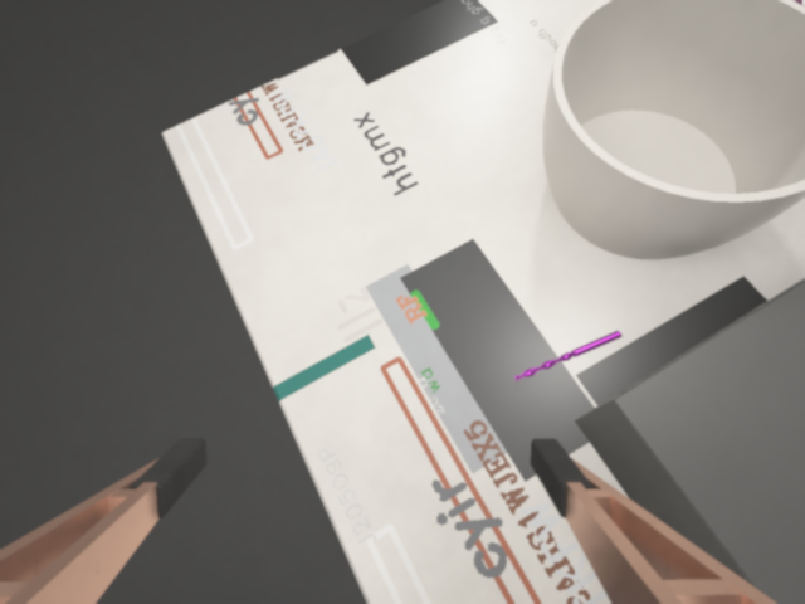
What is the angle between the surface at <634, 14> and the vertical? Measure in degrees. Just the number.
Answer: 2
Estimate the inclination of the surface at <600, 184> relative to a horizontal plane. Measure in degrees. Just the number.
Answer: 88
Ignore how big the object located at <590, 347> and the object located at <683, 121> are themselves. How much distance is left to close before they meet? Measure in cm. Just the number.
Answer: 5
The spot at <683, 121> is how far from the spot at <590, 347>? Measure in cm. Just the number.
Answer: 19
